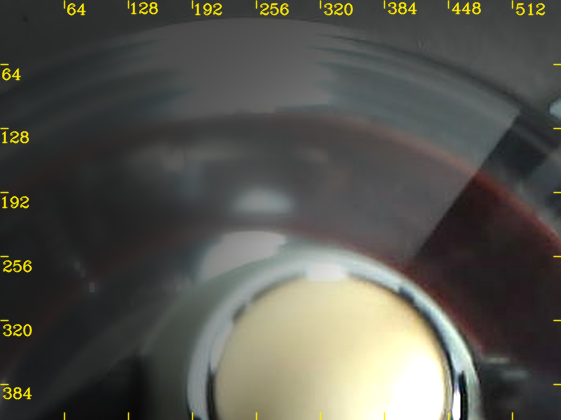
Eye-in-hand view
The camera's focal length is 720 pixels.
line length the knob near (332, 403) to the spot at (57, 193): 12.7 centimetres
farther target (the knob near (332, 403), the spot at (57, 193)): the spot at (57, 193)
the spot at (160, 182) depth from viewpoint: 22.5 centimetres
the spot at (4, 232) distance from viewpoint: 20.6 centimetres
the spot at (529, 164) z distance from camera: 21.1 centimetres
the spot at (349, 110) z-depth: 21.8 centimetres
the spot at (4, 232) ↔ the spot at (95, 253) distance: 3.0 centimetres
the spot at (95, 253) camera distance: 22.9 centimetres
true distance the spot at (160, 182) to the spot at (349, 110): 6.2 centimetres
